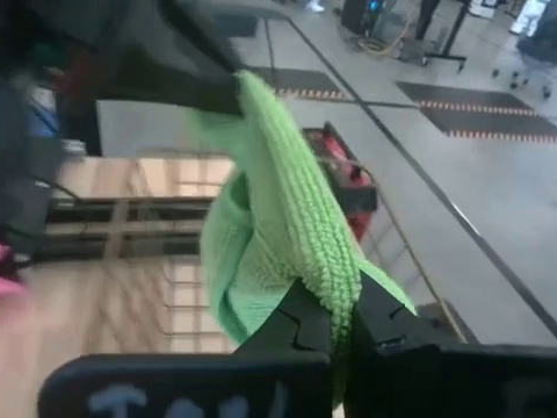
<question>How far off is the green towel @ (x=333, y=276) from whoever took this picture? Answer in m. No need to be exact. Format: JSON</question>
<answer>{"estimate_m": 0.09}</answer>
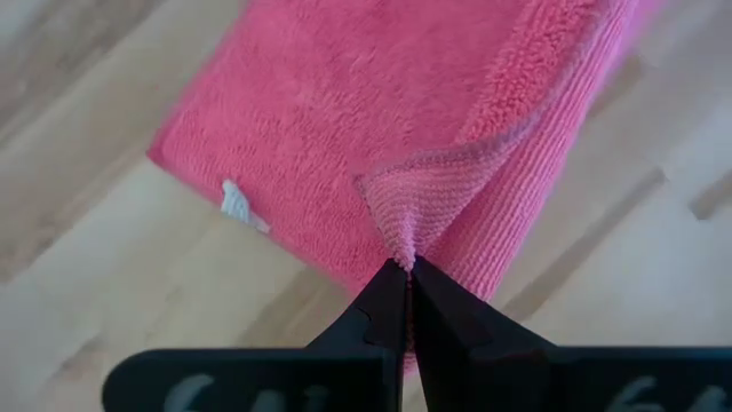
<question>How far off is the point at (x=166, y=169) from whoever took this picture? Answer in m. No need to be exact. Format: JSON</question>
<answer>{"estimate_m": 0.17}</answer>
